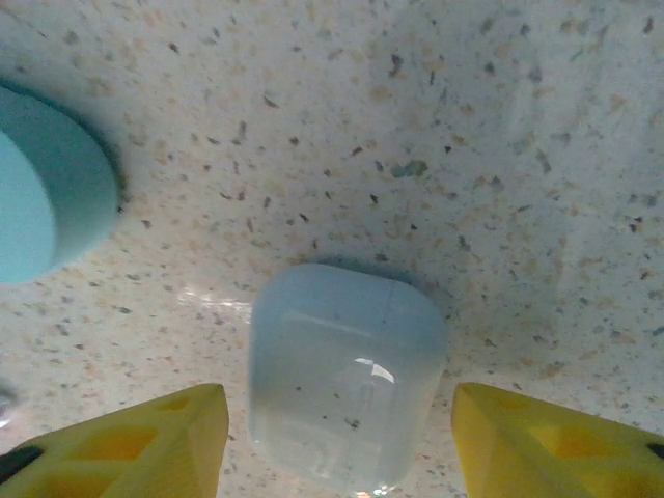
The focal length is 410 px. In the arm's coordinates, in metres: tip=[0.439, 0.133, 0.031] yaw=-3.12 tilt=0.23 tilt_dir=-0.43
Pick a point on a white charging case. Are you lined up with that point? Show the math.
White charging case: at (343, 374)
Where the gripper would land: (339, 404)
Offset right in the picture ≈ 0.001 m
Offset up in the picture ≈ 0.009 m
Picture right, in the arm's axes = (cos(yaw), sin(yaw)) = (cos(-3.12), sin(-3.12)) = (-1.000, -0.022)
Picture up, in the arm's axes = (-sin(yaw), cos(yaw)) = (0.022, -1.000)
Move = offset right × picture right + offset up × picture up = 0.001 × (-1.000, -0.022) + 0.009 × (0.022, -1.000) = (-0.001, -0.009) m
Goal = tip + move = (0.439, 0.133) + (-0.001, -0.009) = (0.438, 0.124) m
Length of the move = √((-0.001)² + (-0.009)²) = 0.009 m
Lined up (within 0.02 m)? 0.009 < 0.02, so yes
